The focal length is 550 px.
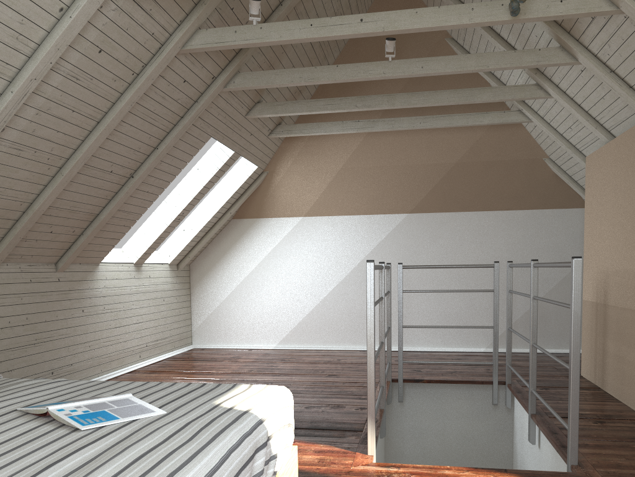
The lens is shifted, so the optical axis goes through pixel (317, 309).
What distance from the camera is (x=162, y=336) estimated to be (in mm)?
4944

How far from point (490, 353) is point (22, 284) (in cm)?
377

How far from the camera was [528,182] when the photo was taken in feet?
15.6

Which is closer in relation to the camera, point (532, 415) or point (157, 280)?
point (532, 415)

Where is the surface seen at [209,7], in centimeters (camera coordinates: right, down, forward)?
(-52, -144, 260)

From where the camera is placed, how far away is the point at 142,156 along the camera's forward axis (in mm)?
3272

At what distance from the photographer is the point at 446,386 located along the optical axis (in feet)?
13.7

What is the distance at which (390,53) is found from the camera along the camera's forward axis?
13.8ft

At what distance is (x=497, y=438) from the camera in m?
4.13

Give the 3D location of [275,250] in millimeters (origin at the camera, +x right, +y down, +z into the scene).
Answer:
(-412, -579, 5367)

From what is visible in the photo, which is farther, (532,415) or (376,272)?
(376,272)

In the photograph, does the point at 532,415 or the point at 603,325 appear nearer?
the point at 532,415

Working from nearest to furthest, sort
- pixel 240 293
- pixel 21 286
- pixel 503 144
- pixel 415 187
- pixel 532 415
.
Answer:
pixel 532 415 → pixel 21 286 → pixel 503 144 → pixel 415 187 → pixel 240 293

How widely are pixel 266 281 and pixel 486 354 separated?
7.18 ft

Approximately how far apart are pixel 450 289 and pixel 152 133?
120 inches

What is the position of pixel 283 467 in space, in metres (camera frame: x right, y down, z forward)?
(-0.09, 0.42, 1.44)

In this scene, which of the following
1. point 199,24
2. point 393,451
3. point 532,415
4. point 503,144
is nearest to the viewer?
point 199,24

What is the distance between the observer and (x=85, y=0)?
2045 millimetres

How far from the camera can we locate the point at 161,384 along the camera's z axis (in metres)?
1.64

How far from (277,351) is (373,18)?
130 inches

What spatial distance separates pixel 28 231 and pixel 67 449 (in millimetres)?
2373

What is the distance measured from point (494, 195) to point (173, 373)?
3.16 m

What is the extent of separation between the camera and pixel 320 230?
5.28 metres
